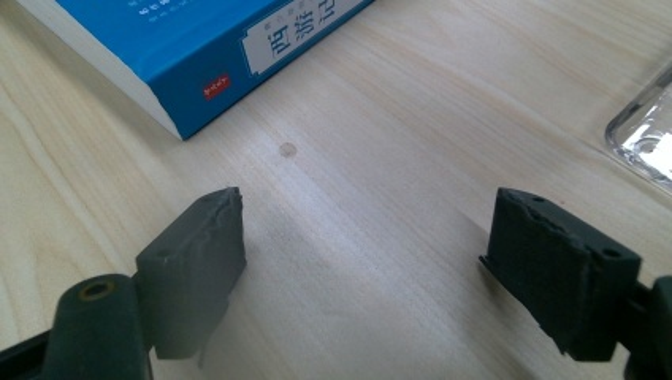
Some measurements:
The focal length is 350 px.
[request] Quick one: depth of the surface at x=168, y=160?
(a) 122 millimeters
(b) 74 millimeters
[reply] (a)
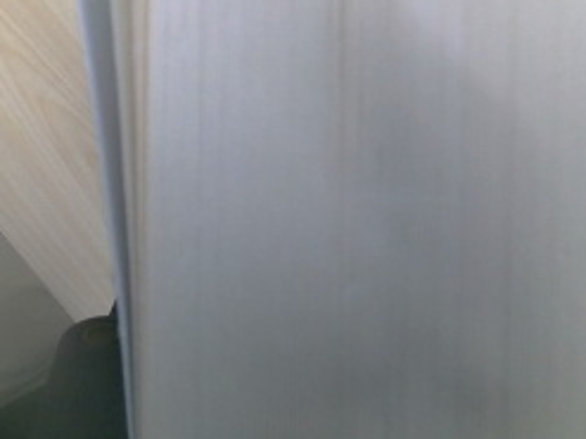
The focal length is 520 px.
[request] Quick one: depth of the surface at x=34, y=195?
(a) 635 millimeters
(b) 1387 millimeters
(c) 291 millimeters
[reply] (c)
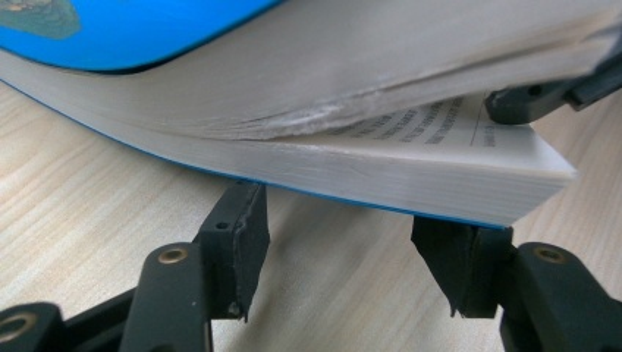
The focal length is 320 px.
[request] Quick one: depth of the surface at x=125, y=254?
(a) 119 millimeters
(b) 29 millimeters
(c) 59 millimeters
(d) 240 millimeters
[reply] (a)
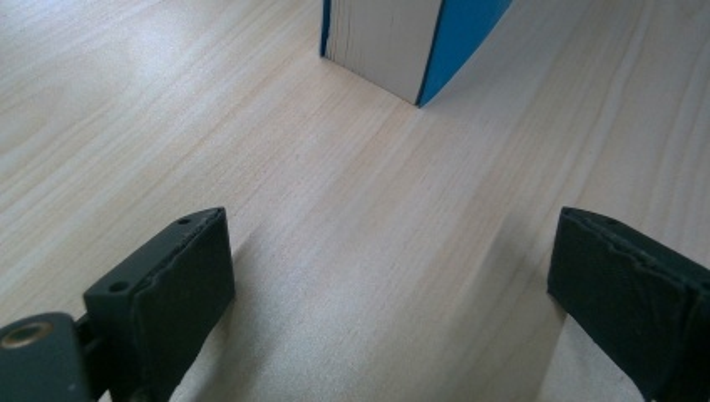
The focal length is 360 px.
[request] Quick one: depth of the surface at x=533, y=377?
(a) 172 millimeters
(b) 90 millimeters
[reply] (b)
